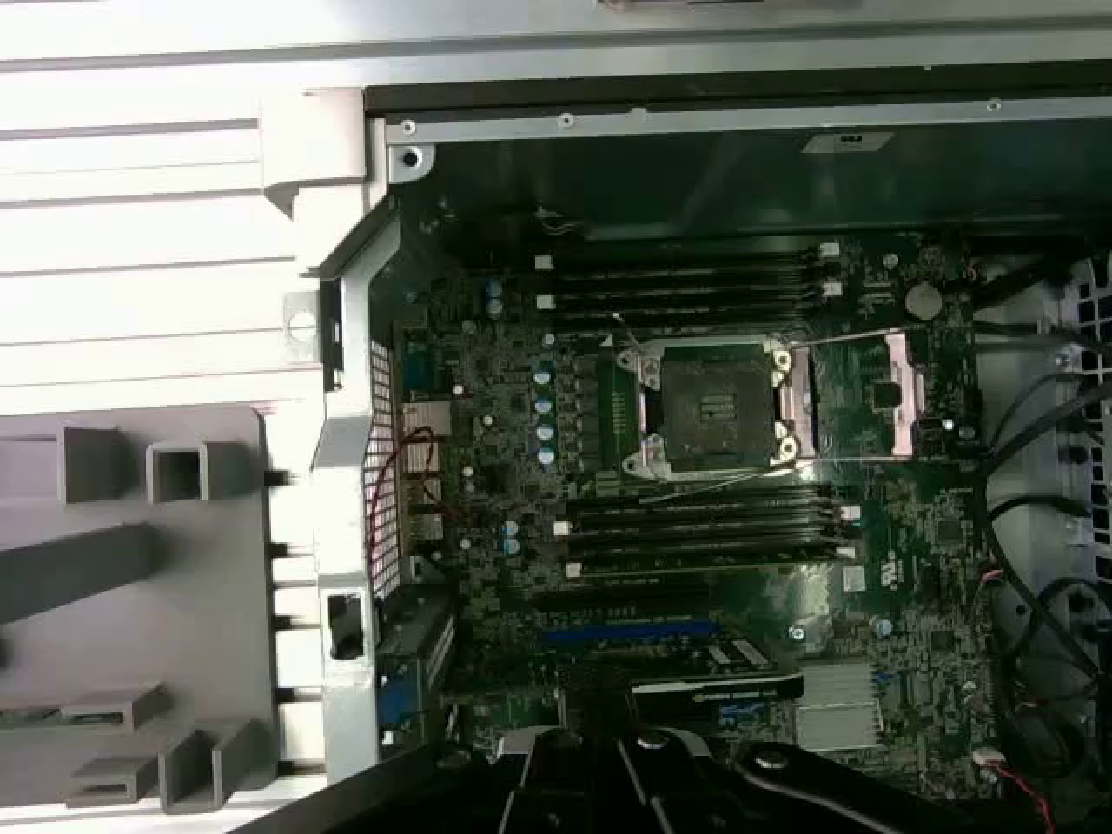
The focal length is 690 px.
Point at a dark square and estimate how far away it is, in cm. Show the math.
Pixel: (716, 390)
Opposite edges: (715, 348), (720, 468)
Span in pixels = sqrt((720 - 715)^2 + (468 - 348)^2) = 120 px
Real span ≈ 6.3 cm
Depth = focal length * real span / span in pixels = 690 * 6.3 / 120 = 36.2 cm
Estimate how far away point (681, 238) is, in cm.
36.6
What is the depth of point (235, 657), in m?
0.371
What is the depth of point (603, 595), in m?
0.359
